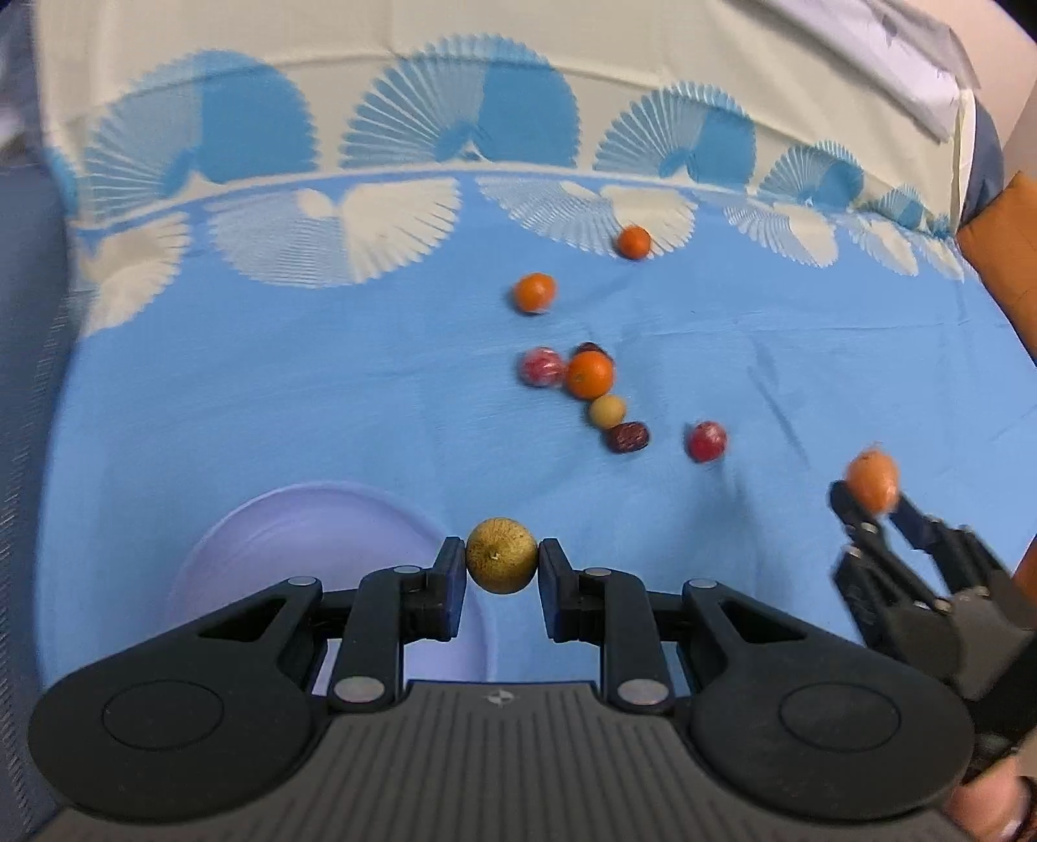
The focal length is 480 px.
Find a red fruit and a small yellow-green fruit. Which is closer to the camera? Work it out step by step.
Red fruit: pixel (707, 442), depth: about 34.9 cm
Small yellow-green fruit: pixel (502, 548), depth: about 13.4 cm
Depths: 13.4 < 34.9
Closer to the camera: small yellow-green fruit
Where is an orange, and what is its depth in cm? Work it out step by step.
Pixel: (592, 372)
Opposite edges: (590, 350), (590, 399)
Span in pixels = 399 - 350 = 49 px
Actual span: about 3.8 cm
Depth = focal length * actual span / span in pixels = 480 * 3.8 / 49 = 37.2 cm
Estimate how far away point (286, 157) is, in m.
0.406
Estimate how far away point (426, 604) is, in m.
0.097
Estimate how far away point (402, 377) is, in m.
0.366
